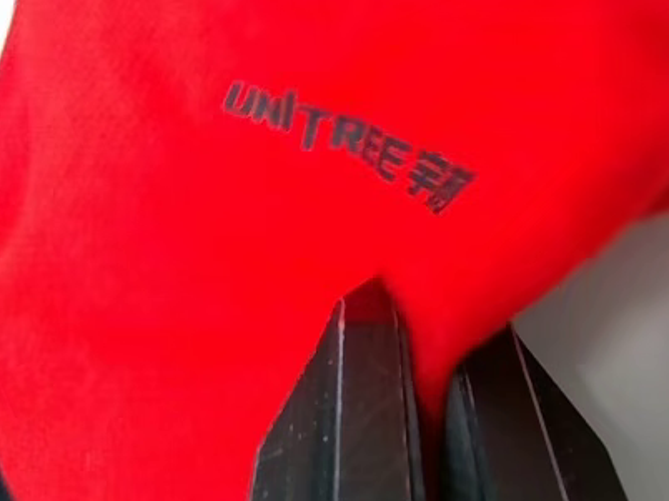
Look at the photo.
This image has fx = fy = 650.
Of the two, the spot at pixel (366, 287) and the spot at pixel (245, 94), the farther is the spot at pixel (245, 94).
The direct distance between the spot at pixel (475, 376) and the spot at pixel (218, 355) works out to 6.2 cm.
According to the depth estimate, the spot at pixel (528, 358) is 6.9 cm from the camera.
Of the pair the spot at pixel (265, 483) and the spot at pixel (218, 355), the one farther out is the spot at pixel (218, 355).
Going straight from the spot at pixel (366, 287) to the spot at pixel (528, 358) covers 2.1 cm.
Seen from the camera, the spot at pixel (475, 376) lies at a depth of 6.8 cm.
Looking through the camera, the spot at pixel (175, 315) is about 12.7 cm away.
